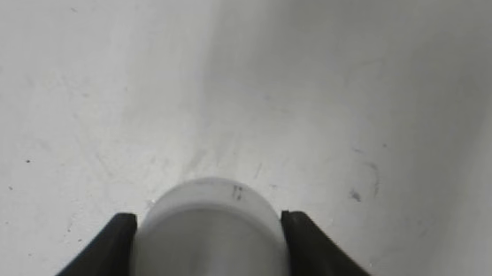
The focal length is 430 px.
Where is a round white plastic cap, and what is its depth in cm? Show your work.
Location: (211, 263)
Edges: (130, 266), (288, 259)
Size in the image = √((288 − 130)² + (266 − 259)²) = 158 px
Real size ≈ 3.8 cm
Depth = focal length × real size / size in the image = 430 × 3.8 / 158 = 10.3 cm
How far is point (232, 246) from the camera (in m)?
0.100
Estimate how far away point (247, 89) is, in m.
0.181
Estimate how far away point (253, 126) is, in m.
0.184
